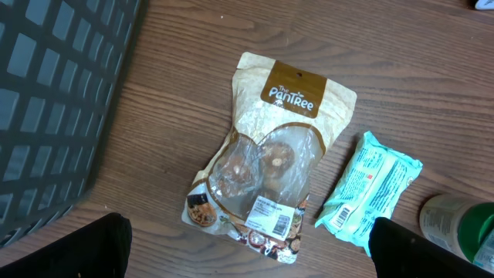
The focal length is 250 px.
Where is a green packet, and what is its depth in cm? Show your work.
Pixel: (381, 171)
Edges: (341, 238), (393, 149)
Size in pixels = sqrt((393 - 341)**2 + (238 - 149)**2) = 103 px
True size ~ 12.1 cm
Depth = focal length * true size / size in pixels = 250 * 12.1 / 103 = 29.4 cm
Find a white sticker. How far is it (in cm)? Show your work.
Pixel: (270, 217)
Edges: (251, 211), (289, 225)
Size in pixels = sqrt((289 - 251)**2 + (225 - 211)**2) = 40 px
True size ~ 4.6 cm
Depth = focal length * true size / size in pixels = 250 * 4.6 / 40 = 28.8 cm
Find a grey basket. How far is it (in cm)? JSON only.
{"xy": [65, 46], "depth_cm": 19.2}
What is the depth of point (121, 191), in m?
0.318
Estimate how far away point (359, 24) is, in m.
0.326
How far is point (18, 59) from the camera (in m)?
0.156
